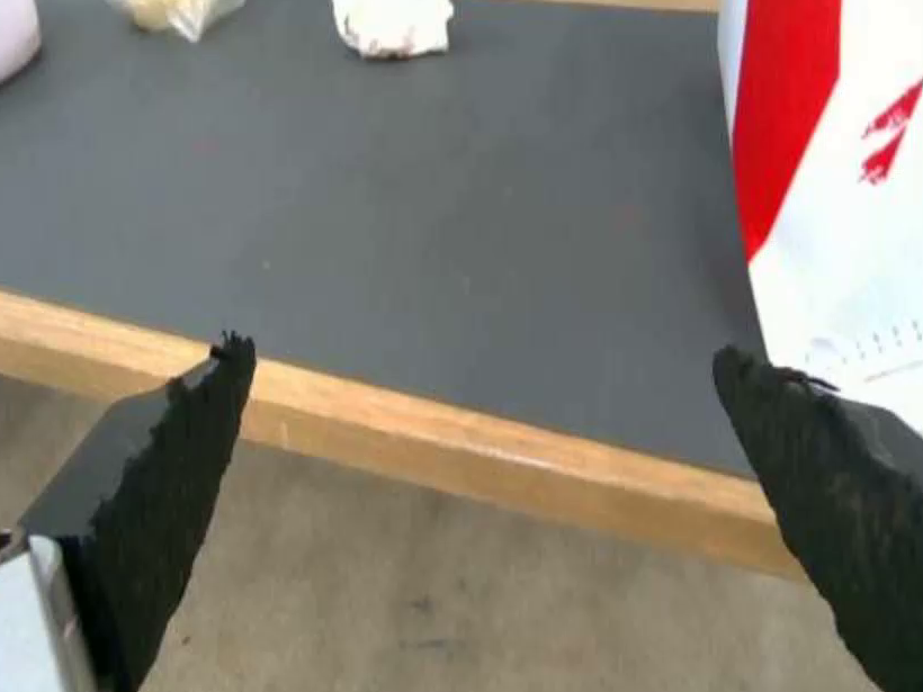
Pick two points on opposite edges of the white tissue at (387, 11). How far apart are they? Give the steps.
Actual size ≈ 8.9 cm
Endpoints: (333, 10), (452, 14)
Size in the image = √((452 - 333)² + (14 - 10)²) = 119 px
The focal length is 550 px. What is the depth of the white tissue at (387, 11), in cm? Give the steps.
Distance from the camera = focal length × actual size / size in the image = 550 × 8.9 / 119 = 41.1 cm
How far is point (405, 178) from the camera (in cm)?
31.9
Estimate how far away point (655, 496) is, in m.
0.201
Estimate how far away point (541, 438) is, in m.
0.212
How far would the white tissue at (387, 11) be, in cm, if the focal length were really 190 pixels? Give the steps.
Distance from the camera = focal length × actual size / size in the image = 190 × 8.9 / 119 = 14.2 cm
